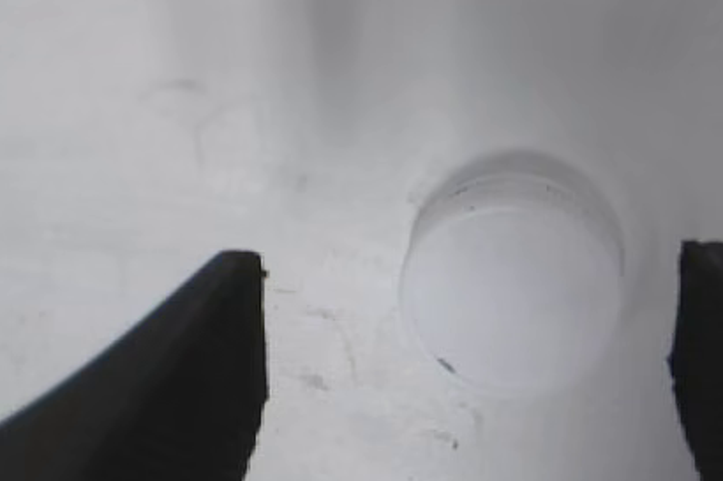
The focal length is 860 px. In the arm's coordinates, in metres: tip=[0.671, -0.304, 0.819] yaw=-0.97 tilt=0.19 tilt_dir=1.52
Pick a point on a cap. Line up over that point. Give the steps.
Cap: pixel (512, 266)
Spot straight below the gripper: (497, 217)
Error right in the image ≈ 0.003 m
Error up in the image ≈ -0.009 m
Image right, in the arm's axes = (cos(yaw), sin(yaw)) = (cos(-0.97), sin(-0.97)) = (0.565, -0.825)
Image up, in the arm's axes = (-sin(yaw), cos(yaw)) = (0.825, 0.565)
Move = error right · image right + error up · image up = 0.003 · (0.565, -0.825) + (-0.009) · (0.825, 0.565) = (-0.006, -0.008) m
Goal = tip + move = (0.671, -0.304) + (-0.006, -0.008) = (0.665, -0.312) m
Length of the move = √((-0.006)² + (-0.008)²) = 0.010 m
Lined up already (within 0.02 m)? 0.010 < 0.02, so yes
